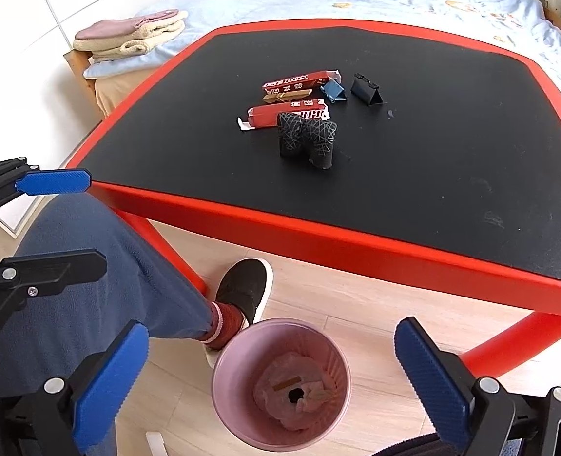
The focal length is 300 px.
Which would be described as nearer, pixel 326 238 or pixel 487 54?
pixel 326 238

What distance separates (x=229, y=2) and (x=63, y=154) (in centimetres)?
112.1

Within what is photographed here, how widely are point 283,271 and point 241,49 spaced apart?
506 millimetres

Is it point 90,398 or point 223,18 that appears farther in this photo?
point 223,18

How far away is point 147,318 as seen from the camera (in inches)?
13.09

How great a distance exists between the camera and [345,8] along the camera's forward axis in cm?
75.0

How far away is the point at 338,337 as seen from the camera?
612mm

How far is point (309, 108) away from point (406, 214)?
5.92 inches

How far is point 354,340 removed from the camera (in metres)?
0.60

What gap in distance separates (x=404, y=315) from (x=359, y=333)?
11.0 cm

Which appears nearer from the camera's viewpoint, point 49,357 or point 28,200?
point 49,357

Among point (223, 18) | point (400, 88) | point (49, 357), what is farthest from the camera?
point (223, 18)

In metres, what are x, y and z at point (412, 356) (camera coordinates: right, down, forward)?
(0.047, 0.044, 0.091)

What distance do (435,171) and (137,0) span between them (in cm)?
205.8

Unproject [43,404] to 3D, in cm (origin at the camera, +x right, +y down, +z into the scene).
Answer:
(-6.2, 4.5, 4.9)

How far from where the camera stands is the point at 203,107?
1.173 feet

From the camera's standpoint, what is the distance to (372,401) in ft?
1.70

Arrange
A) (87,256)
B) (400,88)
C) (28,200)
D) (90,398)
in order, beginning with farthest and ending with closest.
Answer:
1. (28,200)
2. (400,88)
3. (87,256)
4. (90,398)

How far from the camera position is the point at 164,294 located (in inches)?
13.74

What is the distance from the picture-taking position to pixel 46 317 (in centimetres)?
18.3

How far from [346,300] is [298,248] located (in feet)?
1.52

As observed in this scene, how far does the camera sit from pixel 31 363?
158 millimetres

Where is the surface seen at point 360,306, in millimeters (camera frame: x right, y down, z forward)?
(181, 175, 645)
